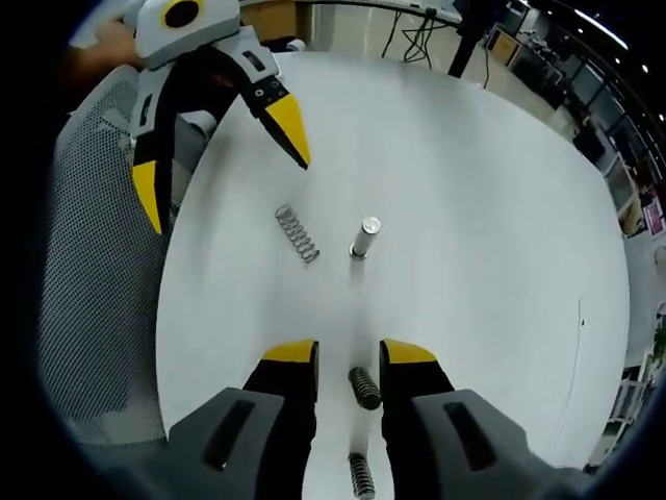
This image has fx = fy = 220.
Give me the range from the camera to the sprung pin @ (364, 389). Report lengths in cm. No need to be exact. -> Estimated at 11 centimetres.
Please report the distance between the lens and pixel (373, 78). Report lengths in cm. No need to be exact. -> 28 centimetres, roughly.
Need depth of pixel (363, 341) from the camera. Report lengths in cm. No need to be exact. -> Depth: 17 centimetres.
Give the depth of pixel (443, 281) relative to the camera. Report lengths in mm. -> It's roughly 187 millimetres from the lens.
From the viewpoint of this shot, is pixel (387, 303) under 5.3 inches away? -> No
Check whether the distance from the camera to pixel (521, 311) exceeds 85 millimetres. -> Yes
